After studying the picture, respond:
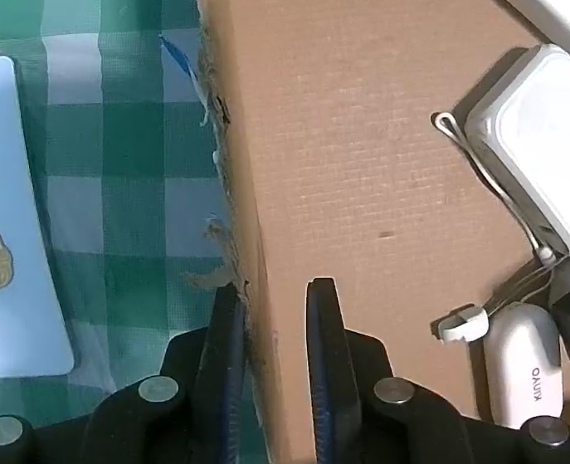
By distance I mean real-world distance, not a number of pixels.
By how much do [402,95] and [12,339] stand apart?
229 millimetres

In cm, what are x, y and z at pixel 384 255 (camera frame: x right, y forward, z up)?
(4.6, 23.4, -1.1)

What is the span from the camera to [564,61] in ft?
0.648

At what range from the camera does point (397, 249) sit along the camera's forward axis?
0.234 metres

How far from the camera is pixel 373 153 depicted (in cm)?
22.6

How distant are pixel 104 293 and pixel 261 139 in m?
0.106

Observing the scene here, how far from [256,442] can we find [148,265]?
0.357 feet

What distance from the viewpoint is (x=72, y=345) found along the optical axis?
239mm

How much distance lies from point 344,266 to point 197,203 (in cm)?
7.3

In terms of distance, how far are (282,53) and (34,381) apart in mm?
210

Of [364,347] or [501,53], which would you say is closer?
[364,347]

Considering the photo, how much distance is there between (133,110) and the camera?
222 mm

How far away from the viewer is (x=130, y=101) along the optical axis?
0.727 feet

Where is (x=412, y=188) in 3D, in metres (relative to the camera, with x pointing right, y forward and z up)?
(0.059, 0.229, 0.019)

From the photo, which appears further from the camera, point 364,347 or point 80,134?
point 80,134

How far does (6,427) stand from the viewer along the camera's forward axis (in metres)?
0.067

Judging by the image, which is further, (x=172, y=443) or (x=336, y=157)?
(x=336, y=157)

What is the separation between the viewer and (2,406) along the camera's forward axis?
244 millimetres

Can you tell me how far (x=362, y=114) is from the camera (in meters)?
0.223

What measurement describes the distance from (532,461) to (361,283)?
171mm

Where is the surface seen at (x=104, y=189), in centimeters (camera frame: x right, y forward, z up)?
(-8.5, 22.8, 1.8)
